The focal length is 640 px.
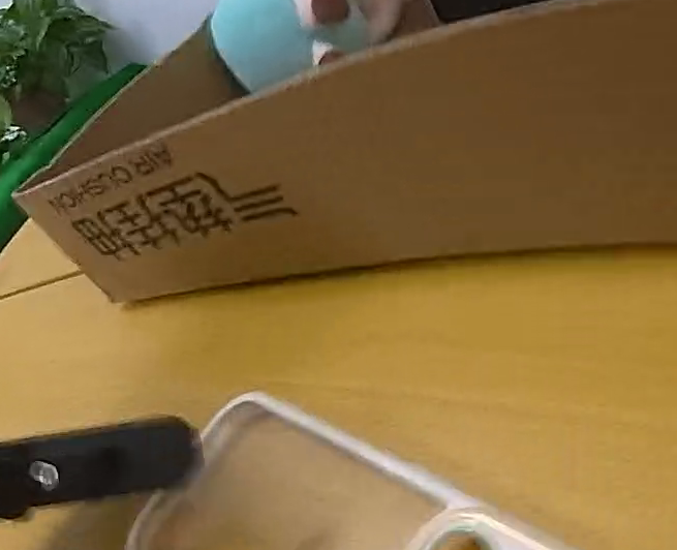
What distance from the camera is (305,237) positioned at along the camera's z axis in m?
0.236

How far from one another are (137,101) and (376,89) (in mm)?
238

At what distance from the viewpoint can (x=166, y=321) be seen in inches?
11.87

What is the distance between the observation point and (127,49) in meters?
1.288

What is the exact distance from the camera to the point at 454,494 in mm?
145

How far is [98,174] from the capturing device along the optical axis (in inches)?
9.65

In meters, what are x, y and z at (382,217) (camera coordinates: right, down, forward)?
(0.015, -0.019, 0.212)

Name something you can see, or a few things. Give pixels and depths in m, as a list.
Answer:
- box (573, 130): 0.156 m

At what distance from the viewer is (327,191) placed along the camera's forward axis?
21.1 cm

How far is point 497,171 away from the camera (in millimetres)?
178

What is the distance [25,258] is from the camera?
0.557 metres

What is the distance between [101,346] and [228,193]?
0.144 m

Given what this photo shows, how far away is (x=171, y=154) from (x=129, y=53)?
1236 millimetres

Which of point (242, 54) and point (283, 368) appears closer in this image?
point (283, 368)

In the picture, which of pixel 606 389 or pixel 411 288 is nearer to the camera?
pixel 606 389

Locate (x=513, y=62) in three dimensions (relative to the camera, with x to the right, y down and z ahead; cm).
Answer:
(4.1, -5.4, 14.8)

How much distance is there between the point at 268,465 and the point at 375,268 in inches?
3.43

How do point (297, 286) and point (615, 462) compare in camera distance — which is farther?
point (297, 286)
